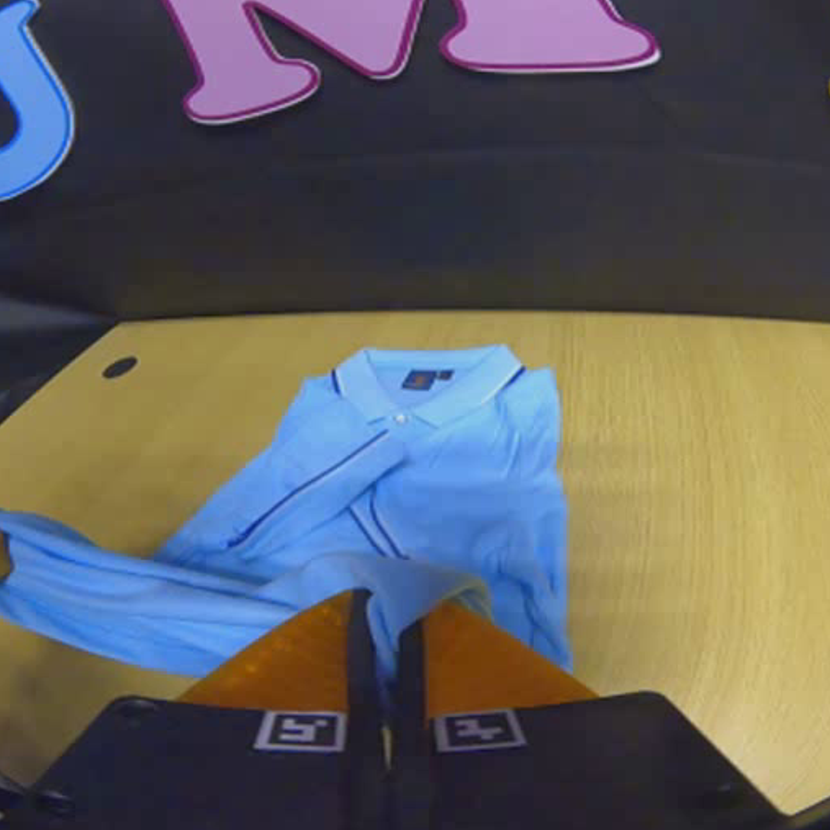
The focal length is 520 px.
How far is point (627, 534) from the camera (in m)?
0.319
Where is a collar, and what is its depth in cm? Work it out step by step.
Position in the image: (488, 365)
Endpoints: (340, 389), (505, 385)
Apparent size = sqrt((505 - 340)**2 + (389 - 385)**2) = 165 px
Real size ~ 15.4 cm
Distance = focal length * real size / apparent size = 520 * 15.4 / 165 = 48.5 cm
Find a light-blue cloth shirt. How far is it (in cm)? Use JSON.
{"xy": [395, 501], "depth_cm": 37.8}
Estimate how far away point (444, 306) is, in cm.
57.5
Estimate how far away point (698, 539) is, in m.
0.298
